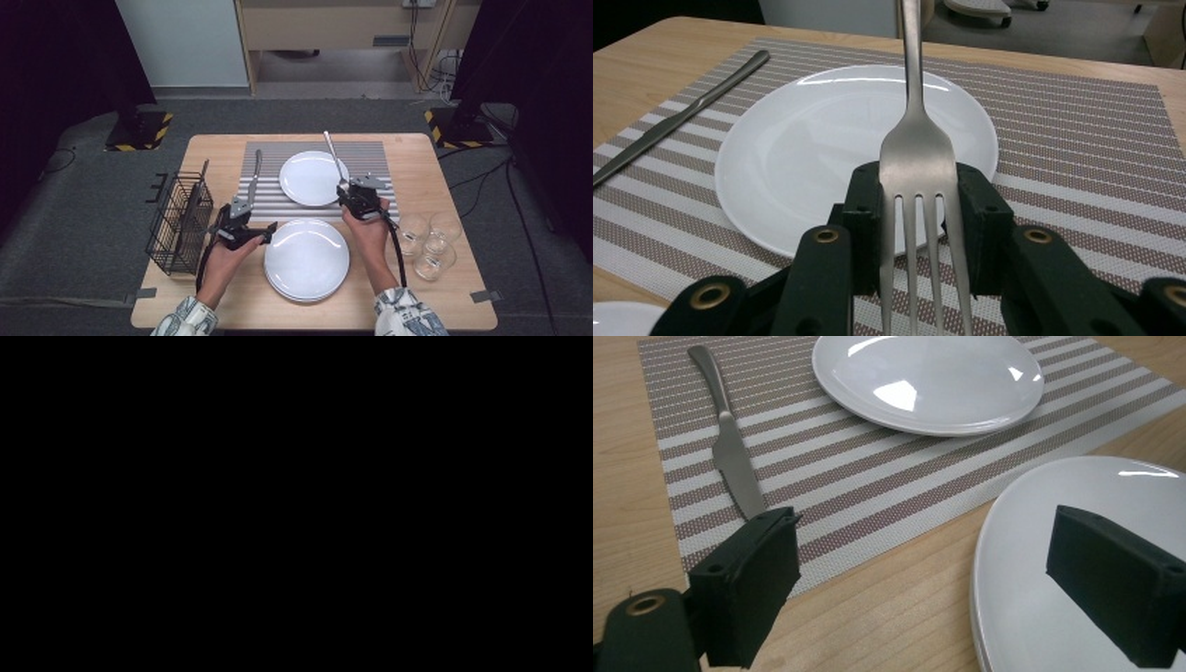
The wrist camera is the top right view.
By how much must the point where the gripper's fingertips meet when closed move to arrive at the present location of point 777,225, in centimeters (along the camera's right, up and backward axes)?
(-7.6, -2.8, -6.9)

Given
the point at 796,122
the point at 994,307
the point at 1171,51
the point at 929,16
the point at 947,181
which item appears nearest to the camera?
the point at 947,181

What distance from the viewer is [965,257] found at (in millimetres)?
84

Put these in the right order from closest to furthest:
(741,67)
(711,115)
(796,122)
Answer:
1. (796,122)
2. (711,115)
3. (741,67)

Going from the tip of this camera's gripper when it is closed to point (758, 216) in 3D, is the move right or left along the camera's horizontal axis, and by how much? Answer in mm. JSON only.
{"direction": "left", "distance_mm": 88}

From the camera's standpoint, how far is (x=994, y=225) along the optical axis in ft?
0.238

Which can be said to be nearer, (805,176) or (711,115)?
(805,176)

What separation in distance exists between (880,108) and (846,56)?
4.62 inches

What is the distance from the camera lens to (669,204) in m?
0.213

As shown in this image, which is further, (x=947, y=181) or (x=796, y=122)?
(x=796, y=122)

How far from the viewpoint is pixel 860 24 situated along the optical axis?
146.8 cm

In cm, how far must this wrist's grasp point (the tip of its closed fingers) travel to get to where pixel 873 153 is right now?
12.1

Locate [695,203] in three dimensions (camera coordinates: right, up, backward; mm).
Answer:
(-135, -25, -212)

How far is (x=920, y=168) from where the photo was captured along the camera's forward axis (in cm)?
9.8

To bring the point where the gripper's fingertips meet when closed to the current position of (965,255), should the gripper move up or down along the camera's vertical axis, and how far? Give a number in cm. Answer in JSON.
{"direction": "down", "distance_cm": 1.8}

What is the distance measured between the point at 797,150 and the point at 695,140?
9.8cm

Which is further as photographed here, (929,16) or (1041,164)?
(929,16)

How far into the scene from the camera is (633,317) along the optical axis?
140mm

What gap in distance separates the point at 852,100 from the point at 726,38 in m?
0.250

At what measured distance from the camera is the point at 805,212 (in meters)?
0.196

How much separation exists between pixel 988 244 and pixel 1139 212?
0.569 ft

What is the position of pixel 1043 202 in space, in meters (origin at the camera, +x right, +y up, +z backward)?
(0.101, -0.023, -0.196)

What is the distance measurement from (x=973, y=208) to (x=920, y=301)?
102 millimetres

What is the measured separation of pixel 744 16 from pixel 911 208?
1.441 m

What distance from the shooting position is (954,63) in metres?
0.320

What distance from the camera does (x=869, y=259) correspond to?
0.249ft

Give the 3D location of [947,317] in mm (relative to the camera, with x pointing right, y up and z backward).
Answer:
(30, -75, -151)
